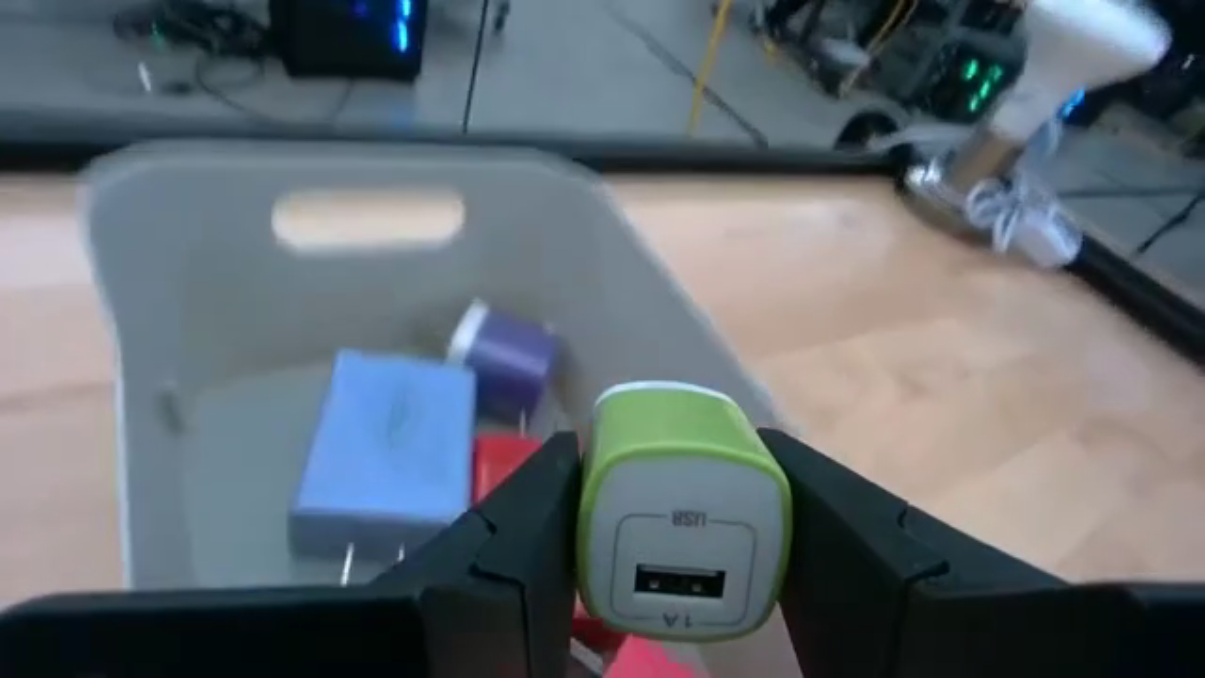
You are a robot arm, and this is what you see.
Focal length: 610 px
1. Someone meant to say 'the left one' of the blue block at (386,479) and the green-and-white charger, as the camera sees them, but said 'the right one' by mistake. Which did they intend, the blue block at (386,479) or the green-and-white charger?
the blue block
2. Suppose the green-and-white charger were placed in the blue block at (386,479)'s spot. Would it appear larger in the camera image than it does now?
no
3. Comparing closeness to the camera, which of these claims is accurate: the green-and-white charger is nearer or the blue block at (386,479) is nearer?
the green-and-white charger is nearer
4. If the picture were rotated 270 degrees clockwise, would the blue block at (386,479) appear below or above the green-and-white charger?
below
